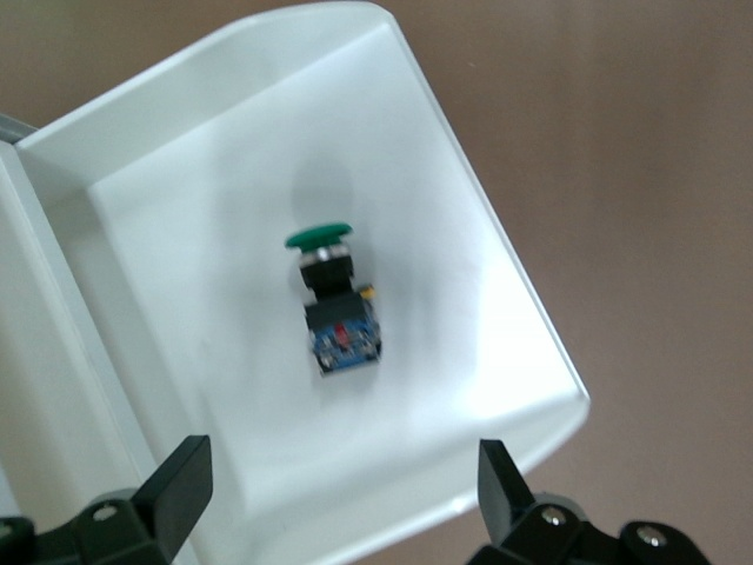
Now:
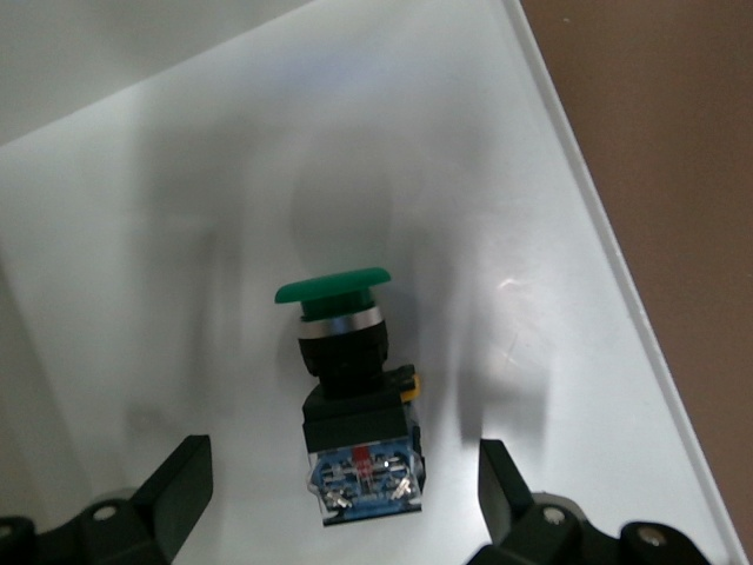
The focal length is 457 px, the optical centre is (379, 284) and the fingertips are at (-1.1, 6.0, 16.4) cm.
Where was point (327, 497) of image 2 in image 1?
[322, 359]
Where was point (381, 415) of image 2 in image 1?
[349, 304]
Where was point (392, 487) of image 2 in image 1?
[360, 349]
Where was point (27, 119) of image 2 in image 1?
[141, 149]
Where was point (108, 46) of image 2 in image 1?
[195, 102]
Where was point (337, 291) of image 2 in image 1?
[319, 236]
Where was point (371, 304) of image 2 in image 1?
[341, 243]
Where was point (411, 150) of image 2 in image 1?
[363, 154]
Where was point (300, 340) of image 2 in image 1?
[301, 269]
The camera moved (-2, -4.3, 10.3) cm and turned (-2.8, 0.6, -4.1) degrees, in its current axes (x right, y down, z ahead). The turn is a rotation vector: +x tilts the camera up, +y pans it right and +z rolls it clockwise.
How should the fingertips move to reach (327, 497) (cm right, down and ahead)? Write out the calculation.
In image 1: (322, 359)
Lens distortion: small
Corrected for the turn = (322, 359) rotated by (2.8, -0.6, 4.1) degrees = (313, 332)
Disparity in y = 332 − 497 = -165 px
Pixels from centre = 332 − 284 = 48 px
Depth = (focal length × move down − pixels from centre × move ahead) / disparity = (457 × (-4.3) − 48 × 10.3) / (-165) = (-1965.1 − 494.4) / (-165) = -2459.5 / (-165) = 14.9 cm
Right of the camera = (x − centre x) × depth / focal length = (327 − 379) × 14.9 / 457 = -1.7 cm
Down from the camera = (y − centre y) × depth / focal length = (497 − 284) × 14.9 / 457 = 6.9 cm
Offset = (right, down, depth) − fingertips = (-1.7, 6.9, 14.9) − (-1.1, 6.0, 16.4) = (-0.6, 0.9, -1.5) cm
If I closed now, would that point be between the fingertips? yes
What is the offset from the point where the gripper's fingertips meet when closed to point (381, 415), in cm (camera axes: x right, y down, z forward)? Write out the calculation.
In image 1: (349, 304)
Lens distortion: small
Corrected for the turn = (349, 304) rotated by (2.8, -0.6, 4.1) degrees = (344, 279)
Disparity in y = 279 − 415 = -136 px
Pixels from centre = 279 − 284 = -5 px
Depth = (focal length × move down − pixels from centre × move ahead) / disparity = (457 × (-4.3) − (-5) × 10.3) / (-136) = (-1965.1 − (-51.5)) / (-136) = -1913.6 / (-136) = 14.1 cm
Right of the camera = (x − centre x) × depth / focal length = (381 − 379) × 14.1 / 457 = 0.1 cm
Down from the camera = (y − centre y) × depth / focal length = (415 − 284) × 14.1 / 457 = 4.0 cm
Offset = (right, down, depth) − fingertips = (0.1, 4.0, 14.1) − (-1.1, 6.0, 16.4) = (1.2, -2.0, -2.3) cm
If I closed now, would that point be between the fingertips? no
